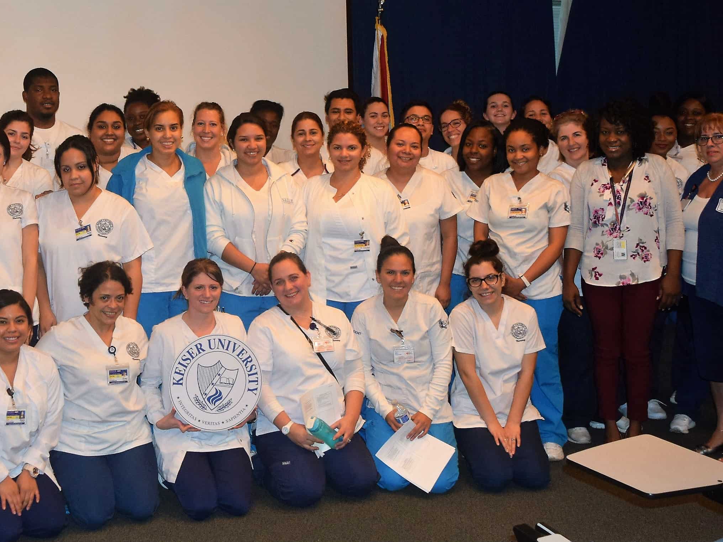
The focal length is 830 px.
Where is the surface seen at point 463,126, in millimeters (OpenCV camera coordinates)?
(624, -904, 5290)

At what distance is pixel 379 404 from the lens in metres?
3.85

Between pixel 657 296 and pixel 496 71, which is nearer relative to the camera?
pixel 657 296

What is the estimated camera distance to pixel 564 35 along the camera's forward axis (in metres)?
8.79

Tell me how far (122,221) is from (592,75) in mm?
6422

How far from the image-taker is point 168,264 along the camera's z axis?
402 cm

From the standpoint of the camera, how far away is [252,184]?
413 centimetres

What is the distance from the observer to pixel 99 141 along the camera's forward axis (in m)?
4.36

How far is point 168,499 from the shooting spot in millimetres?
3656

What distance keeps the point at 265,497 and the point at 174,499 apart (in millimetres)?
415

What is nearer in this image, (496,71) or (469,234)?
(469,234)

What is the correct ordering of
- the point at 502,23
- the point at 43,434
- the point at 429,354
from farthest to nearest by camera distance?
the point at 502,23, the point at 429,354, the point at 43,434

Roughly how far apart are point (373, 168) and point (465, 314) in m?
1.28

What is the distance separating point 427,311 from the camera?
3.97 meters

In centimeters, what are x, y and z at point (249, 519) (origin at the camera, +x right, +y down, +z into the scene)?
(-47, 104, 342)

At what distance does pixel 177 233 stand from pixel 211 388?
90cm

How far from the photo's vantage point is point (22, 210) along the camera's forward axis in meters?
3.67

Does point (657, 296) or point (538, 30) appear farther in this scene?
point (538, 30)

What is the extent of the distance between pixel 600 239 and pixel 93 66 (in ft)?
11.5

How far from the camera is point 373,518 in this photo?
3451 millimetres

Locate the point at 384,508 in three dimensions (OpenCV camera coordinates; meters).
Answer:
(0.09, 1.01, 3.57)

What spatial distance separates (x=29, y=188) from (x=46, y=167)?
45 cm

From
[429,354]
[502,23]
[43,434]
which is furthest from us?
[502,23]
